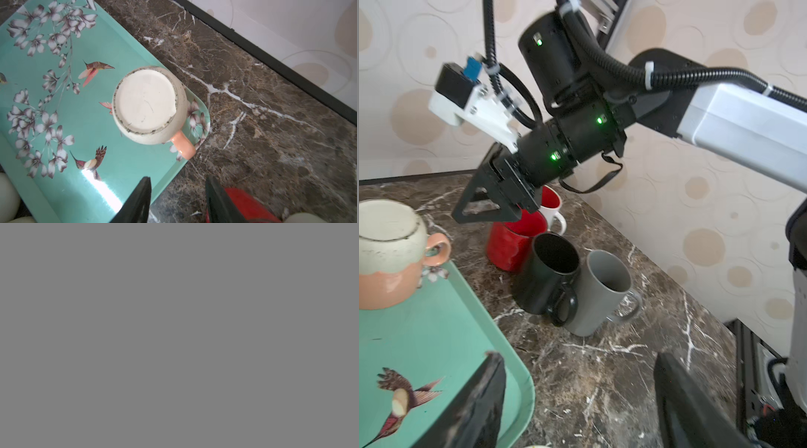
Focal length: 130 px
1. Checking: how far is the point at (x=85, y=177) from the mug at (x=148, y=102)?
A: 31.5 centimeters
B: 19.2 centimeters
B
2. Which sits in front relative to the camera, the mug at (x=148, y=102) or the point at (x=309, y=134)?
A: the point at (x=309, y=134)
B: the mug at (x=148, y=102)
B
3. please estimate depth for the point at (x=85, y=177)
A: 31.7 centimeters
B: 14.3 centimeters
C: 21.3 centimeters
D: 9.6 centimeters
C
4. Please determine how far apart the point at (x=288, y=149) and the point at (x=227, y=165) are.
A: 16.6 centimeters
B: 4.0 centimeters
C: 6.4 centimeters
D: 10.3 centimeters
D
5. What depth does the camera see the point at (x=202, y=89) at?
A: 22.8 centimeters
B: 13.4 centimeters
A
6. Roughly how far is the point at (x=202, y=89) from the point at (x=324, y=70) in the actual scene?
A: 5.8 centimeters
B: 3.1 centimeters
C: 20.9 centimeters
D: 11.0 centimeters
C
7. What distance separates the point at (x=288, y=149) from the camera?
A: 11.0 centimeters
B: 20.3 centimeters
C: 37.4 centimeters
B
